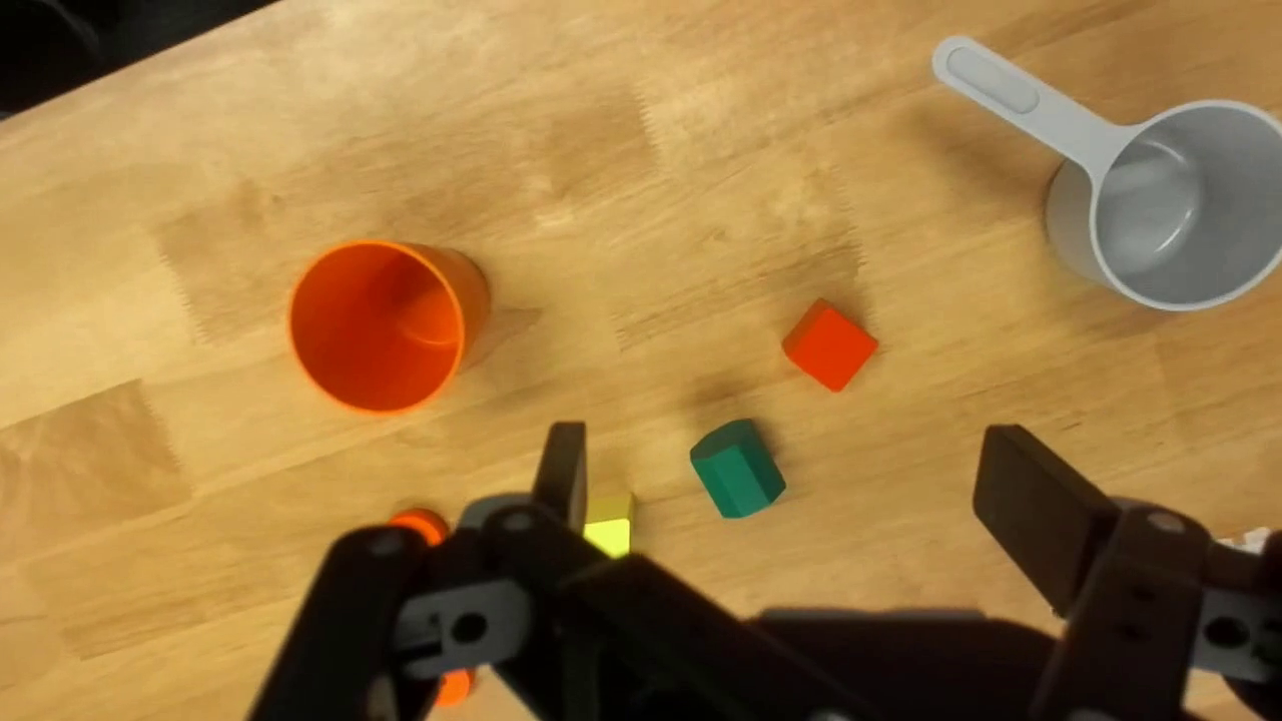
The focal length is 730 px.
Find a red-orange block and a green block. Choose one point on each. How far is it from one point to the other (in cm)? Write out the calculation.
Red-orange block: pixel (831, 344), depth ≈ 35.9 cm
Green block: pixel (740, 470), depth ≈ 36.8 cm
Gap in the image plane ≈ 7.6 cm
Depth gap = 36.8 - 35.9 = 0.9 cm
Straight-line distance = sqrt(gap in the image plane^2 + depth gap^2) = sqrt(7.6^2 + 0.9^2) = 7.7 cm
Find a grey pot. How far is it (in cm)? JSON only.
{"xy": [1073, 215], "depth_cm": 32.9}
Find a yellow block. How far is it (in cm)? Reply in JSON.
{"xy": [608, 523], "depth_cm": 38.2}
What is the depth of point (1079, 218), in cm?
32.4
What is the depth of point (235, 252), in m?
0.394
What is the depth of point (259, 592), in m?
0.444
